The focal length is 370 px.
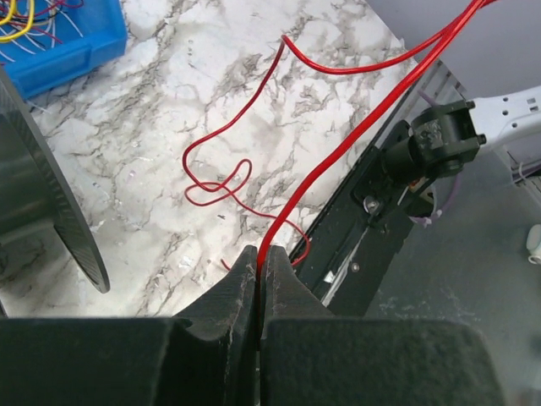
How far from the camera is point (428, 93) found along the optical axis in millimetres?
680

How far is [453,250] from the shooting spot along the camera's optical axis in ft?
1.94

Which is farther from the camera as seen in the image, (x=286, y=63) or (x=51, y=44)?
(x=286, y=63)

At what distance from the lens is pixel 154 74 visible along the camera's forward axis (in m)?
0.44

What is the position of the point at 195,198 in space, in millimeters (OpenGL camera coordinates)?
(-84, 5, -417)

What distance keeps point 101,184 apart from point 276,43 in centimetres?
32.8

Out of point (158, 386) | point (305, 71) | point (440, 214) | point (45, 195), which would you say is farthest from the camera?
point (440, 214)

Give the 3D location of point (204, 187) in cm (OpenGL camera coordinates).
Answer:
(-7.5, 1.8, -42.6)

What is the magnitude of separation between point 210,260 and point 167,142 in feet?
0.46

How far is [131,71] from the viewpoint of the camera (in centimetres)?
42.5

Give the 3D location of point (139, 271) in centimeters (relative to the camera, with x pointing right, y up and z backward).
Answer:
(-13.0, -6.8, -36.9)

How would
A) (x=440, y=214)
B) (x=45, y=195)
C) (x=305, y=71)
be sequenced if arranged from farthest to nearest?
(x=440, y=214)
(x=305, y=71)
(x=45, y=195)

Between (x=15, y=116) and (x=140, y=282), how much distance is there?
0.21 meters

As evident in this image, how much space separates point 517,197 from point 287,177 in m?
0.54

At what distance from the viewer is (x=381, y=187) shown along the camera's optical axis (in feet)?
1.79

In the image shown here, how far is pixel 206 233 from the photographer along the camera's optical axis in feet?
1.35

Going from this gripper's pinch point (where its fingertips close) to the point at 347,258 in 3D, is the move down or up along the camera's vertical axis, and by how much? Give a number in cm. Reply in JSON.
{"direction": "down", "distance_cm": 5.4}

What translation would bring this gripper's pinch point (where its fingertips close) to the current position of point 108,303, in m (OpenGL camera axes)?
(-0.150, -0.074, -0.199)

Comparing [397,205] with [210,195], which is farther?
[397,205]

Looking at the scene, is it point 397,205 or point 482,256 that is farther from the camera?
point 482,256

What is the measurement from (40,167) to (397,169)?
1.484ft

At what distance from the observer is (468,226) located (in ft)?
2.06

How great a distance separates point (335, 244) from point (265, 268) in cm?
38.5

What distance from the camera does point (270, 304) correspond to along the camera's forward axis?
85mm

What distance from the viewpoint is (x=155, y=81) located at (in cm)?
43.4

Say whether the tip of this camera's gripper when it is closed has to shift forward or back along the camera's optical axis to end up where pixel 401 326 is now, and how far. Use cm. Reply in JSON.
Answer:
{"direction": "back", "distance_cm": 11.6}

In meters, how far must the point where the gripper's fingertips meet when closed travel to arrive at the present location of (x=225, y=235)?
0.28
